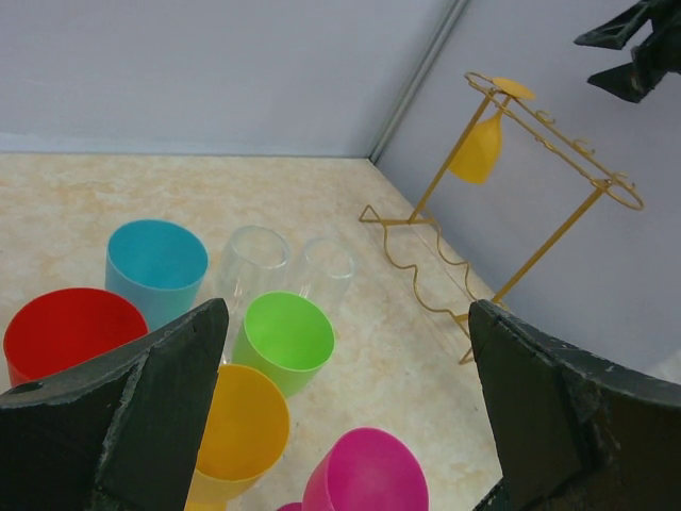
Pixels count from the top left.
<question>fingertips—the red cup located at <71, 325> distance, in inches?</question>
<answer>From the end effector fingertips to the red cup located at <71, 325> it is 10.4 inches.</answer>
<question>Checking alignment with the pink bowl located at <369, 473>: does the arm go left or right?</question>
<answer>Measured against the claw, the pink bowl located at <369, 473> lies right.</answer>
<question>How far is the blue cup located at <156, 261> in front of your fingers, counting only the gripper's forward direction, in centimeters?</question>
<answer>The forward distance from the fingertips along the gripper's pointing direction to the blue cup located at <156, 261> is 17.3 centimeters.</answer>
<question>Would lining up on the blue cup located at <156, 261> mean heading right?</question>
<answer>no</answer>
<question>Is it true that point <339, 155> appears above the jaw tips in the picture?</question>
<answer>Yes.</answer>
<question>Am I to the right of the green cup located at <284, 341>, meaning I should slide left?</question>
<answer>yes</answer>
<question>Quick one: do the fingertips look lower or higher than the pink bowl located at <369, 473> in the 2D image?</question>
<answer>The fingertips are higher in the 2D image.</answer>
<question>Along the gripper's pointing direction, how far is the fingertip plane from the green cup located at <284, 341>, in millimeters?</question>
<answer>Counting only the direction the gripper points, the green cup located at <284, 341> is ahead of the jaw tips by 121 millimeters.</answer>
